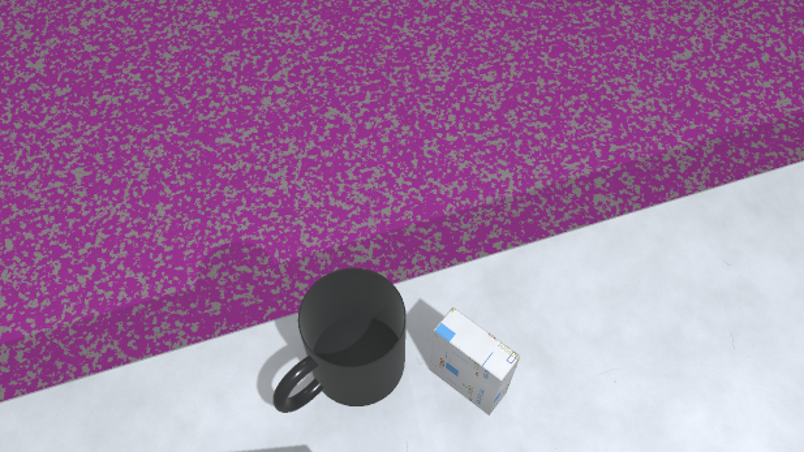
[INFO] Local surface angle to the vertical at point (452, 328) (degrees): 90
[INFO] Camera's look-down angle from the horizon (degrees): 61
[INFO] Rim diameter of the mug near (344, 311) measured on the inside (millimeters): 69
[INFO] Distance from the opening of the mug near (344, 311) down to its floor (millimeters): 81
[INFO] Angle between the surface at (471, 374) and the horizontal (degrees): 90
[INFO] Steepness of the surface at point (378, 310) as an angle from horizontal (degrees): 90
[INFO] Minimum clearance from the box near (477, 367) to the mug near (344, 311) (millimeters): 19
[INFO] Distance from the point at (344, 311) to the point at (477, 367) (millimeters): 126
